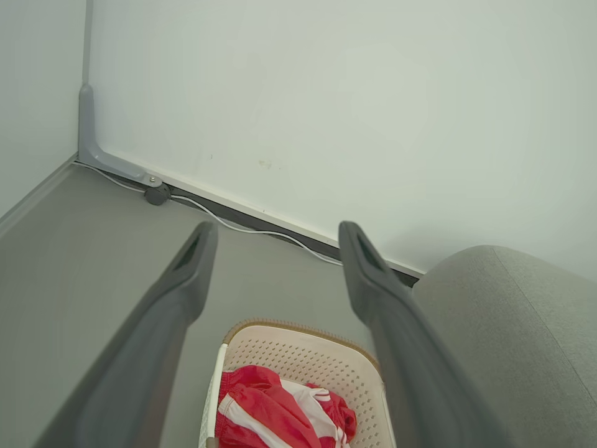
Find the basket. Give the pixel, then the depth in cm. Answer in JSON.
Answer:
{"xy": [298, 358], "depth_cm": 49.8}

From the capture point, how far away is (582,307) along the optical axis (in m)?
0.528

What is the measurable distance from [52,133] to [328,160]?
521mm

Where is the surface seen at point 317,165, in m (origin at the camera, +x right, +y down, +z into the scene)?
(0.040, -0.127, 0.669)

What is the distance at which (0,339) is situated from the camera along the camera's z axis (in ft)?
1.201

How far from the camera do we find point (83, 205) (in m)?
0.570

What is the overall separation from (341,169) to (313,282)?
27.0cm

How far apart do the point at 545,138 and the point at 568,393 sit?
472 millimetres

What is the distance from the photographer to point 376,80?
560 mm

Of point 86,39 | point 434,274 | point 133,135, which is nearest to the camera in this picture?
point 86,39

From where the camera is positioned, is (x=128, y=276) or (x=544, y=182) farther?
(x=544, y=182)

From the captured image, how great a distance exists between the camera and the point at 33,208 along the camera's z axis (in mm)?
509

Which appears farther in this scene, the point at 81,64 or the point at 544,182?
the point at 544,182

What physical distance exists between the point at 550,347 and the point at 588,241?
522mm

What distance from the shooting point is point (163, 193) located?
0.656 meters

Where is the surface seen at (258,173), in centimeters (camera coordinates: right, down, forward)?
(-9.0, -11.3, 67.6)

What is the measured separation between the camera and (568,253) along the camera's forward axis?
0.838 metres

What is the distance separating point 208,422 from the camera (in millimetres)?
305
